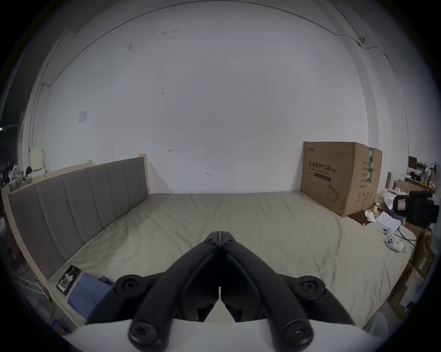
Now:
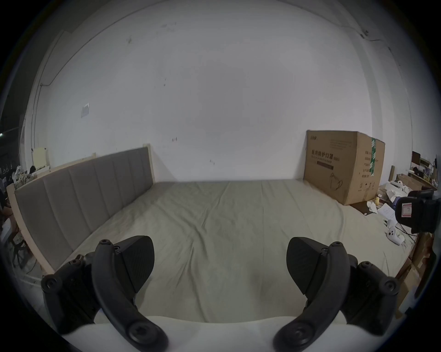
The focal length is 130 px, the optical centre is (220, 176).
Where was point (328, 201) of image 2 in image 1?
[326, 213]
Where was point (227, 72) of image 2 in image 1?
[225, 83]
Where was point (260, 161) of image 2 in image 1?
[257, 174]
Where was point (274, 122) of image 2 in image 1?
[271, 134]
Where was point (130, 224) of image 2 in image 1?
[124, 237]
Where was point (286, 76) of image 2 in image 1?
[284, 87]
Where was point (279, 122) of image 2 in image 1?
[276, 134]
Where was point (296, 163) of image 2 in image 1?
[293, 175]
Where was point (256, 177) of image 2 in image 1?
[253, 189]
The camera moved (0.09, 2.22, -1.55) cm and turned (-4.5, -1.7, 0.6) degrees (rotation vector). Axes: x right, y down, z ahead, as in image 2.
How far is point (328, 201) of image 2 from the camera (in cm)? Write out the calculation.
Match in image 1: (326, 213)
Lens distortion: too large to triangulate
Depth ≈ 67.0 cm
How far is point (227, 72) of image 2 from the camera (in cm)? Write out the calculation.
Match in image 1: (225, 83)
Lens distortion: too large to triangulate
Depth ≈ 90.8 cm
